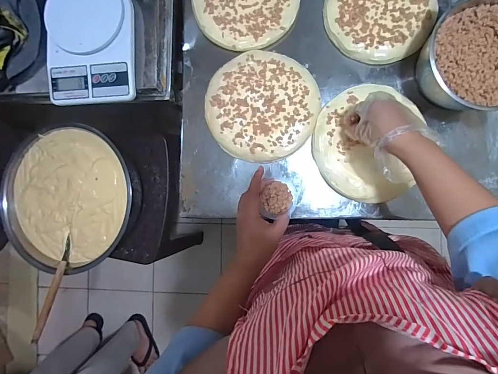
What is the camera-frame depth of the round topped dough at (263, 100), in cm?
53.7
